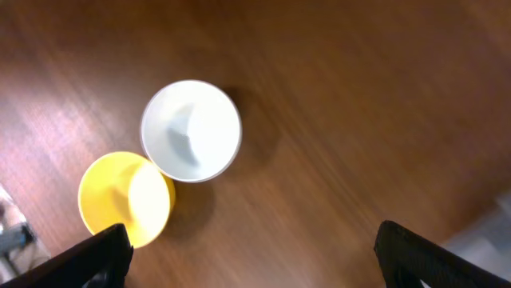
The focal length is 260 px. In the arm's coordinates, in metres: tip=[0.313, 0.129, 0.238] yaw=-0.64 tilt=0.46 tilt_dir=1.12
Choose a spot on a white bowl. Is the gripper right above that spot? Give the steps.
White bowl: pixel (190, 127)
Where the gripper would land: (272, 169)
Error right in the picture ≈ -0.111 m
Error up in the picture ≈ 0.054 m
Picture right, in the arm's axes = (cos(yaw), sin(yaw)) = (cos(-0.64), sin(-0.64)) = (0.802, -0.597)
Picture up, in the arm's axes = (-sin(yaw), cos(yaw)) = (0.597, 0.802)
Move = error right × picture right + error up × picture up = -0.111 × (0.802, -0.597) + 0.054 × (0.597, 0.802) = (-0.057, 0.110) m
Target = tip + move = (0.313, 0.129) + (-0.057, 0.110) = (0.256, 0.239) m
Distance to move = √((-0.057)² + 0.110²) = 0.124 m
Lined up (within 0.02 m)? 0.124 ≥ 0.02, so no
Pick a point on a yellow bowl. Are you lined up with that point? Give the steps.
Yellow bowl: pixel (126, 194)
Where the gripper would land: (272, 169)
Error right in the picture ≈ -0.205 m
Error up in the picture ≈ -0.041 m
Picture right, in the arm's axes = (cos(yaw), sin(yaw)) = (cos(-0.64), sin(-0.64)) = (0.802, -0.597)
Picture up, in the arm's axes = (-sin(yaw), cos(yaw)) = (0.597, 0.802)
Move = error right × picture right + error up × picture up = -0.205 × (0.802, -0.597) + (-0.041) × (0.597, 0.802) = (-0.189, 0.090) m
Target = tip + move = (0.313, 0.129) + (-0.189, 0.090) = (0.124, 0.219) m
Distance to move = √((-0.189)² + 0.090²) = 0.209 m
Lined up (within 0.02 m)? 0.209 ≥ 0.02, so no
